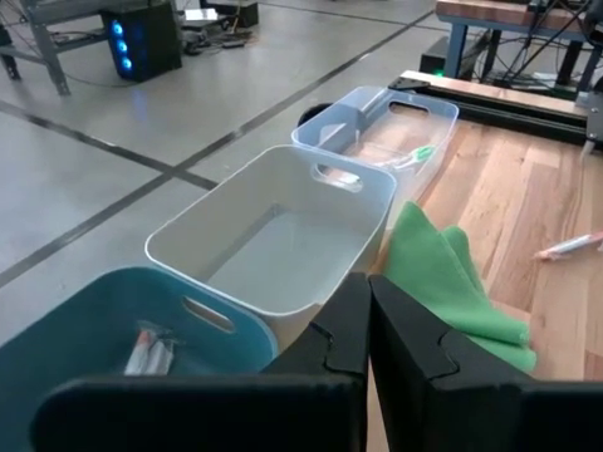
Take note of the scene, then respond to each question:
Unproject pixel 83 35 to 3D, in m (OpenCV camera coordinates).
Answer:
(-1.672, -1.467, 3.242)

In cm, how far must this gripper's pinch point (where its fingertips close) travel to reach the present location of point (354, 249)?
30.5

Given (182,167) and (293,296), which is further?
(182,167)

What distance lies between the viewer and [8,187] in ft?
6.93

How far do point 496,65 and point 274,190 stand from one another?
292.1 cm

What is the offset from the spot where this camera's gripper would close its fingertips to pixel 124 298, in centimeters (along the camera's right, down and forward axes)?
(-14.2, 3.1, 18.7)

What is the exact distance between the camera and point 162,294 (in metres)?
0.29

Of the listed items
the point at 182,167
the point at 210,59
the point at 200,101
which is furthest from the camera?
the point at 210,59

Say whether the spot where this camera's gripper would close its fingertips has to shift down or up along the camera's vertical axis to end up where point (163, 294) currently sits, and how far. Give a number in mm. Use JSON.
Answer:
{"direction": "down", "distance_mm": 28}

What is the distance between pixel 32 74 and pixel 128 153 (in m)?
1.73

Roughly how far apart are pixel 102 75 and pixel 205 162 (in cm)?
175.4

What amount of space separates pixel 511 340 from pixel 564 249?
15.8 cm

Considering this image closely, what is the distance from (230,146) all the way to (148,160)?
457mm

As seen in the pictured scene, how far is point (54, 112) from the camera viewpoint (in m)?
2.85

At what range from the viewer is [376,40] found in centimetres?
423.4

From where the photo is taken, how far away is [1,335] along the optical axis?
1.40 metres

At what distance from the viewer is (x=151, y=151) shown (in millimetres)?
2399

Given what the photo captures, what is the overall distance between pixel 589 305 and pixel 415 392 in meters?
0.38

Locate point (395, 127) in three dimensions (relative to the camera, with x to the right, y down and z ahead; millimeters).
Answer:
(146, -153, 624)

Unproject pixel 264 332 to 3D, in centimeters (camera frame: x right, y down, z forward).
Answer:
(-2.2, 6.3, 24.3)

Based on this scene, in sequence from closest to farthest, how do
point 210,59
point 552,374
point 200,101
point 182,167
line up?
point 552,374 < point 182,167 < point 200,101 < point 210,59

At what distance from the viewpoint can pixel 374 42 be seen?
419.1 cm

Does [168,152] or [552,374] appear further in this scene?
[168,152]

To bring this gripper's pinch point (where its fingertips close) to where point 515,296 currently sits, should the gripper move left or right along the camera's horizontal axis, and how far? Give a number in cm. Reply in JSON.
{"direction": "right", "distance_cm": 18.0}

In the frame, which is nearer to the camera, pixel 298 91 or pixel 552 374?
pixel 552 374

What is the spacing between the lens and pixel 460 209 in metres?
0.47

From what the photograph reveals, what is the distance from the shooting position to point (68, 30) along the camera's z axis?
352.0cm
